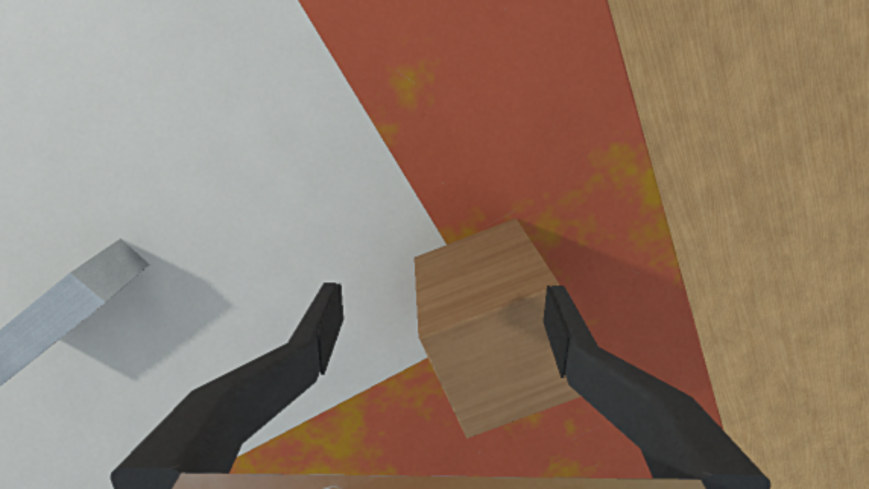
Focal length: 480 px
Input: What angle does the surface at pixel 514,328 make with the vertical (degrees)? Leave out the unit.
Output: 90
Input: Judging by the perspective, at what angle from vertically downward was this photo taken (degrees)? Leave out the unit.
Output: 23
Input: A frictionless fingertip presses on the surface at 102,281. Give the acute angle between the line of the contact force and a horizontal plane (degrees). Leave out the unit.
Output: 0
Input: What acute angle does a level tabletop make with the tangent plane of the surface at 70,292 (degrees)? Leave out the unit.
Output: 0
